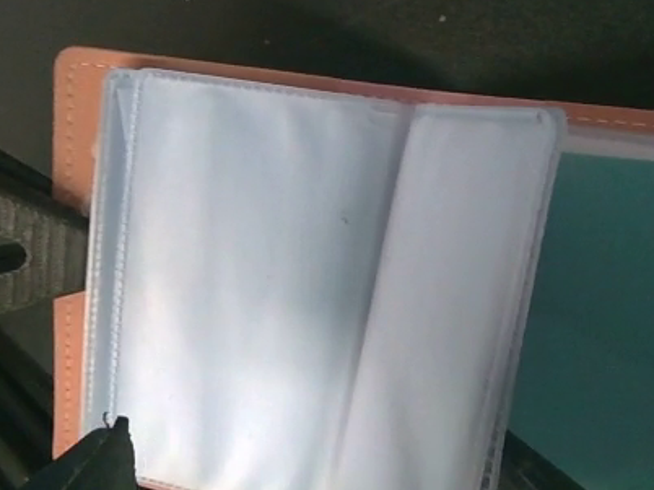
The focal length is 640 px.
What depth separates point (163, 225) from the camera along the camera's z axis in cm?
13.2

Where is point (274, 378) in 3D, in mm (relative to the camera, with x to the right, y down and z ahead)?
(-11, 28, 136)

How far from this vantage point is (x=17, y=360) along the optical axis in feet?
0.759

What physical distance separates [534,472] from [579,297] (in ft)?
0.157

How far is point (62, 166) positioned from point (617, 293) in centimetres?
11.1

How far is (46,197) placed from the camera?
0.131 m

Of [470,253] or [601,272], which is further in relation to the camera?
[601,272]

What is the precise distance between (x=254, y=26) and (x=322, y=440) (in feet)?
0.331

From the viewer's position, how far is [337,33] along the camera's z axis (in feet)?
0.479

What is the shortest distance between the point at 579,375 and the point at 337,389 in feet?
0.153

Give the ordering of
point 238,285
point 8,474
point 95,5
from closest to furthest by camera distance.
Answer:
point 238,285 → point 95,5 → point 8,474

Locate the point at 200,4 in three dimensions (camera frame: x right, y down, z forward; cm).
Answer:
(-3.4, -6.5, 16.9)

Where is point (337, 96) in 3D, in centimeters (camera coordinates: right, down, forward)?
(0.2, -2.9, 12.4)

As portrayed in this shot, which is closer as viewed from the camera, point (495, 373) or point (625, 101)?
point (495, 373)

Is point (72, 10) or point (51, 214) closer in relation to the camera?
point (51, 214)

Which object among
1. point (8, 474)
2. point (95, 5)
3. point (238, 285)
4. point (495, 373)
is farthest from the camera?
point (8, 474)

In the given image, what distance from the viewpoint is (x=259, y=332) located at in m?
0.134

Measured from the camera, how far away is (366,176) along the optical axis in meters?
0.125

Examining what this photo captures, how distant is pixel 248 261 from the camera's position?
5.18 inches

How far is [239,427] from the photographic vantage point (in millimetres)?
139

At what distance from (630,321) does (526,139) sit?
0.044 meters

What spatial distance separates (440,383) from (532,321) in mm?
32

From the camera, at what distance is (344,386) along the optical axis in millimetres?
134
